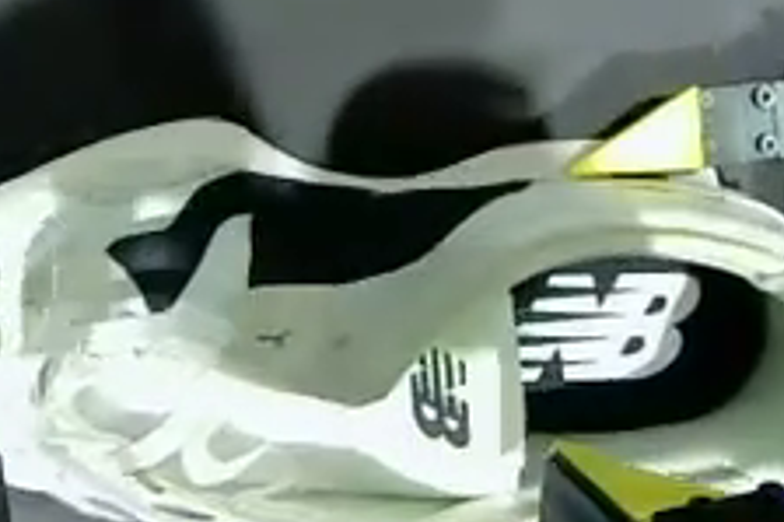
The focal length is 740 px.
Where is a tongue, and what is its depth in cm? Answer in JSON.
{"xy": [453, 422], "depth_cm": 14.4}
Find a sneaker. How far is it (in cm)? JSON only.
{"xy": [390, 390], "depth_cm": 14.4}
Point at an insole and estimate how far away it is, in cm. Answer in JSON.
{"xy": [631, 345], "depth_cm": 18.5}
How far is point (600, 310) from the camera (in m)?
0.18
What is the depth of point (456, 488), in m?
0.14
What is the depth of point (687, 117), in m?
0.17
